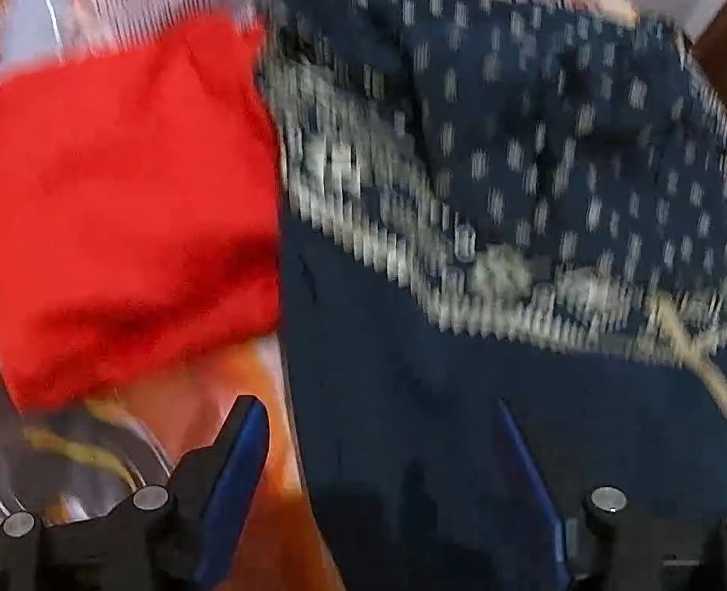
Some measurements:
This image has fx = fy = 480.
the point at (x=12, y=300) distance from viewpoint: 18.8 centimetres
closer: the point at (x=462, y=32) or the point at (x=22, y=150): the point at (x=22, y=150)
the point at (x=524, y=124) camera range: 24.3 centimetres
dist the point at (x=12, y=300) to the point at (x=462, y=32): 29.9 centimetres
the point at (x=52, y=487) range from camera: 17.9 centimetres
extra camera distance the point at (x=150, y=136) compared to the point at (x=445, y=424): 6.3 centimetres
